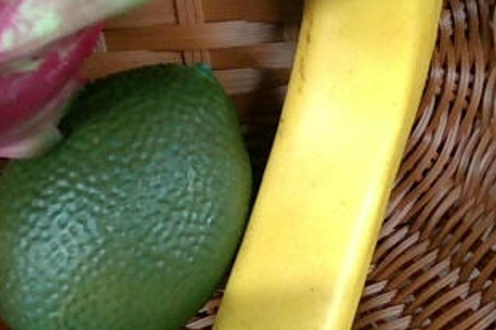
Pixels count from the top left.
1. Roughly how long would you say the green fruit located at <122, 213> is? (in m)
0.080
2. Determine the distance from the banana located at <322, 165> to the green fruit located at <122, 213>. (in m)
0.050
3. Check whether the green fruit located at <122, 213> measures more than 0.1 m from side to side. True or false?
false
